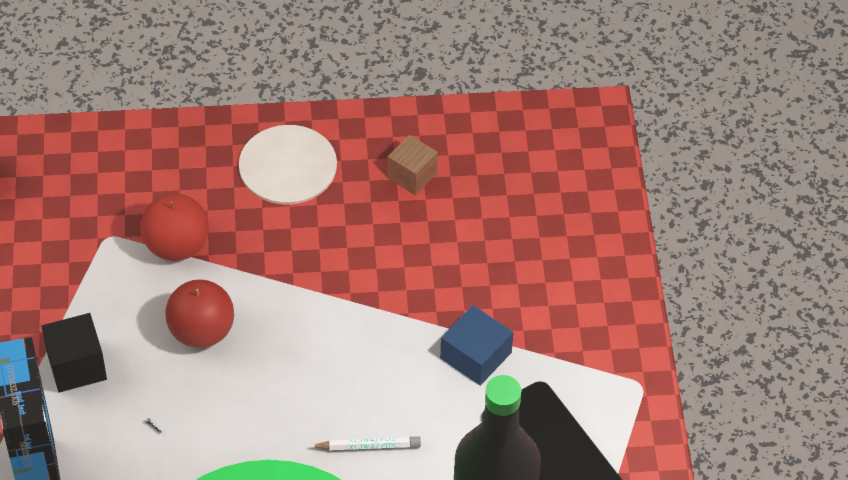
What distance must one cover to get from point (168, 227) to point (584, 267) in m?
0.43

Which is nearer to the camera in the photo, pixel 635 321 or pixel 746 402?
pixel 635 321

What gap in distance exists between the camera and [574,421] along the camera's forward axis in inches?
90.09

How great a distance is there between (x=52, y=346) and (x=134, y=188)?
0.24 meters

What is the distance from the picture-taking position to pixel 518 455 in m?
2.02

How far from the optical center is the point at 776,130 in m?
3.71

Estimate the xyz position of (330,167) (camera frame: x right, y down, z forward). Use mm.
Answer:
(-99, -77, 2474)

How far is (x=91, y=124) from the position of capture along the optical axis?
8.228 ft

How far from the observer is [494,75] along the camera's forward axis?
3.77 meters

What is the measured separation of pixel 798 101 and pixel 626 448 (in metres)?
1.58

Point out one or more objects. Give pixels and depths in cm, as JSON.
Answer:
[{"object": "pencil", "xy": [370, 443], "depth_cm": 226.7}, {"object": "coaster", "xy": [287, 164], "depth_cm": 247.5}]

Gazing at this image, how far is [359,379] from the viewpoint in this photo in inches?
91.44

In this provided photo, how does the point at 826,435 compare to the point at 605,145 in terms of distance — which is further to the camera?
the point at 826,435

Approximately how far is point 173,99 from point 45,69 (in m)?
0.22

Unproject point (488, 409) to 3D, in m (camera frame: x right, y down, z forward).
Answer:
(0.054, 0.143, 1.971)

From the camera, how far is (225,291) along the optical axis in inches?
91.56

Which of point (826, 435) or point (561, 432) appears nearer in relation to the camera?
point (561, 432)

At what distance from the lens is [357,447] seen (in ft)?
7.44
